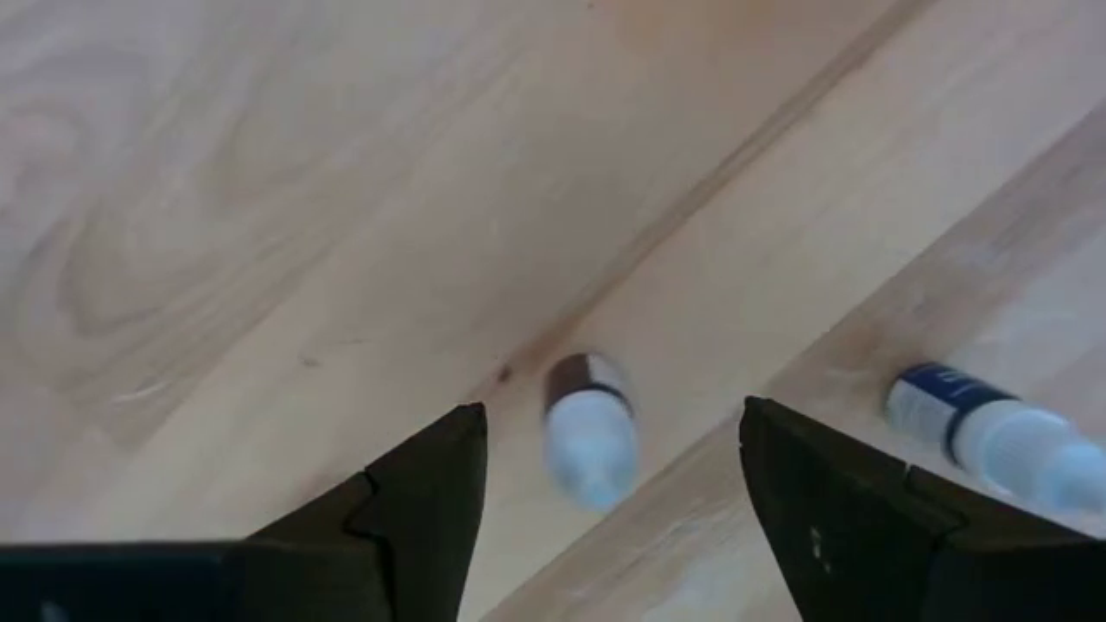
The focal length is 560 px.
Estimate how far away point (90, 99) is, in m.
0.121
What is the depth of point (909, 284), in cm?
13.4
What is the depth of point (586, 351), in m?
0.135
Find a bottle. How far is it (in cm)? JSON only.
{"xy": [999, 437], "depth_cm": 10.4}
